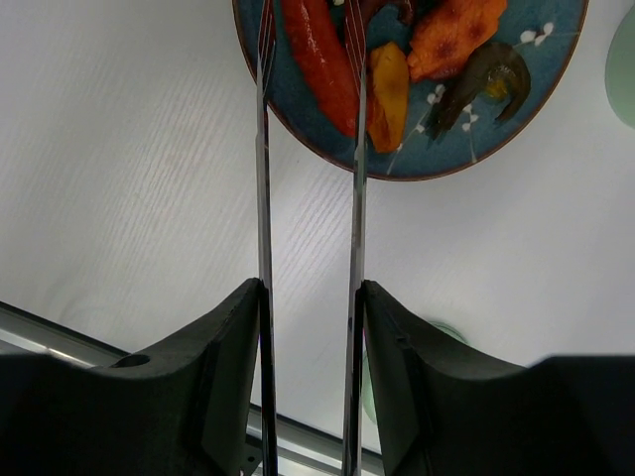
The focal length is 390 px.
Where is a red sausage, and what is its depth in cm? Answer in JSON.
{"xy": [320, 57], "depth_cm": 22.0}
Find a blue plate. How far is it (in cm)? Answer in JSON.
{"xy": [543, 29], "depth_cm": 24.5}
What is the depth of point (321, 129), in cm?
24.4
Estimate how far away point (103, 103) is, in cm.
24.9
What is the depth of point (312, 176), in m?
0.280
